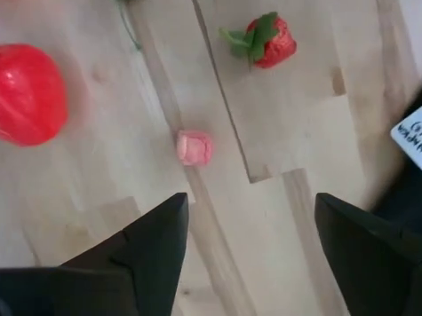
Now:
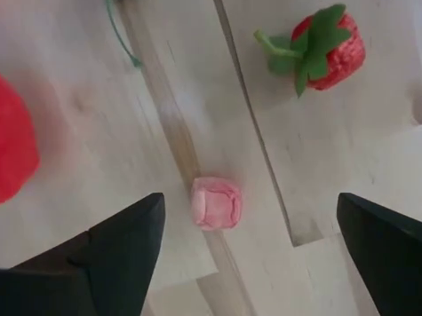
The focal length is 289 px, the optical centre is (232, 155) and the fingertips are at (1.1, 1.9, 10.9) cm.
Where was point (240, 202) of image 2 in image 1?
[211, 147]
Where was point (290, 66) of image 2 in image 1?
[244, 52]
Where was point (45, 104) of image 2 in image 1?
[72, 76]
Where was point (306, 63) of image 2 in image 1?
[253, 50]
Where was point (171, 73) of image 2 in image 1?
[162, 55]
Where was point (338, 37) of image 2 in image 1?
[272, 33]
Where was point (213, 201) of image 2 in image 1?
[191, 144]
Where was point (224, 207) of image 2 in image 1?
[199, 148]
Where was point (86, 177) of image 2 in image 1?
[100, 128]
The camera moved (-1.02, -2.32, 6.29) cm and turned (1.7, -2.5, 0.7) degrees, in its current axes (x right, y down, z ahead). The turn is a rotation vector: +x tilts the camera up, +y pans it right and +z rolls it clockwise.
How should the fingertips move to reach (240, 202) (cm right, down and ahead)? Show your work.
Match in image 1: (211, 147)
Lens distortion: small
Without the rotation = (211, 147) rotated by (-1.7, 2.5, -0.7) degrees = (224, 156)
Disparity in y = 156 - 202 = -46 px
Pixels from centre = 156 - 155 = 1 px
Depth = (focal length * move down - pixels from centre * move ahead) / disparity = (289 * (-2.32) - 1 * 6.29) / (-46) = (-670.48 - 6.29) / (-46) = -676.77 / (-46) = 14.7 cm
Right of the camera = (x - centre x) * depth / focal length = (240 - 232) * 14.7 / 289 = 0.4 cm
Down from the camera = (y - centre y) * depth / focal length = (202 - 155) * 14.7 / 289 = 2.4 cm
Offset = (right, down, depth) - fingertips = (0.4, 2.4, 14.7) - (1.1, 1.9, 10.9) = (-0.7, 0.5, 3.8) cm
If I closed now, would that point be between the fingertips? no
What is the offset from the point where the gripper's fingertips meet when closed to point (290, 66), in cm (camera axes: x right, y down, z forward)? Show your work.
Match in image 1: (244, 52)
Lens distortion: small
Without the rotation = (244, 52) rotated by (-1.7, 2.5, -0.7) degrees = (255, 61)
Disparity in x = 255 - 290 = -35 px
Pixels from centre = 255 - 232 = 23 px
Depth = (focal length * move right - pixels from centre * move ahead) / disparity = (289 * (-1.02) - 23 * 6.29) / (-35) = (-294.78 - 144.67) / (-35) = -439.45 / (-35) = 12.6 cm
Right of the camera = (x - centre x) * depth / focal length = (290 - 232) * 12.6 / 289 = 2.5 cm
Down from the camera = (y - centre y) * depth / focal length = (66 - 155) * 12.6 / 289 = -3.9 cm
Offset = (right, down, depth) - fingertips = (2.5, -3.9, 12.6) - (1.1, 1.9, 10.9) = (1.4, -5.8, 1.7) cm
If I closed now, would that point be between the fingertips? no
